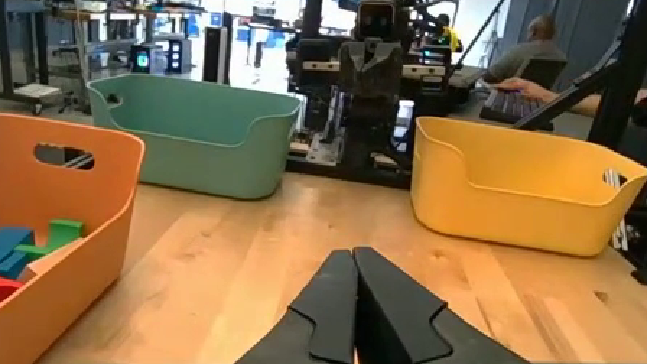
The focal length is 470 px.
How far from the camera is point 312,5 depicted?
45.03 inches

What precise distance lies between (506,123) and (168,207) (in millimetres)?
766

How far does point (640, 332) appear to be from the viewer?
0.445 m

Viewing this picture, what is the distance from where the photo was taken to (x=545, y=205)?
22.12 inches

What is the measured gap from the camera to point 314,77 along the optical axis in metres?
0.601

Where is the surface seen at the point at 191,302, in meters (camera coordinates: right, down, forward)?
(-0.112, 0.102, 0.390)

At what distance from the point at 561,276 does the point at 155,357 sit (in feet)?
1.452

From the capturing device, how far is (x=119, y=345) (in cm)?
32.8

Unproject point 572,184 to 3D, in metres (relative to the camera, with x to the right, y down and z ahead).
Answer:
(0.362, 0.003, 0.692)

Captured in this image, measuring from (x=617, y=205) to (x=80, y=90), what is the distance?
4.810 metres

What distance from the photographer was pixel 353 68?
0.542m

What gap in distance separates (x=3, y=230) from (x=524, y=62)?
3.647 metres

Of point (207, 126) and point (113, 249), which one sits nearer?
point (113, 249)

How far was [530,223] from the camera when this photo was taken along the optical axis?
0.574 metres

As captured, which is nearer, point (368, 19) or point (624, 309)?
point (624, 309)

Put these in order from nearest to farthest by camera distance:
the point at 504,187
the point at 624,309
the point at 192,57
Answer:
1. the point at 624,309
2. the point at 504,187
3. the point at 192,57

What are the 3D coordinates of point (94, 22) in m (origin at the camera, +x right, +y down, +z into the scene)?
(-2.197, -1.531, 4.431)

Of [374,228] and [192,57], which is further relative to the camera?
[192,57]

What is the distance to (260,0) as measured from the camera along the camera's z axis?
463.3 centimetres

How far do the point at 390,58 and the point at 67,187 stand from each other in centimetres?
36.7

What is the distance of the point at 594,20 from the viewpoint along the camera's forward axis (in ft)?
11.942

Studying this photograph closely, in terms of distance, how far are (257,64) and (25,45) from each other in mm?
2066

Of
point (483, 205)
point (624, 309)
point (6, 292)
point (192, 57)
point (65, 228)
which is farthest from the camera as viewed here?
point (192, 57)
